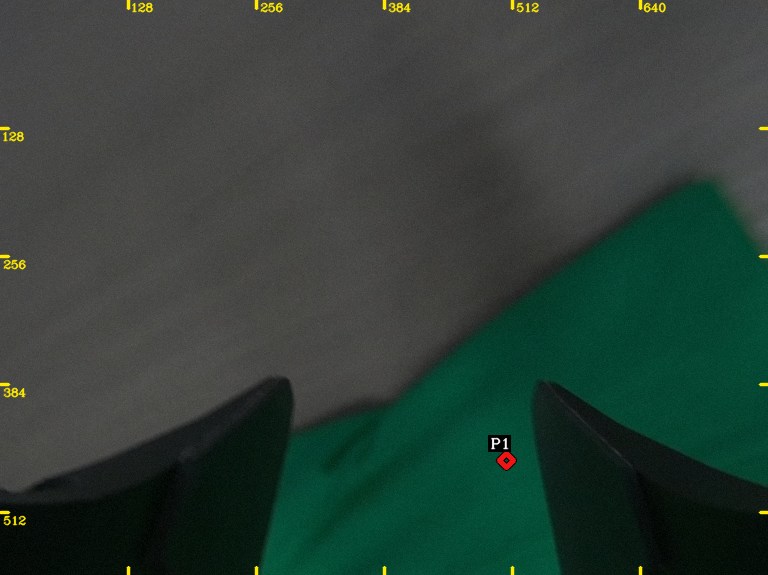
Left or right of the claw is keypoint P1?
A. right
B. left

A. right

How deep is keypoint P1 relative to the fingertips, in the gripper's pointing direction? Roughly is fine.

1 inch

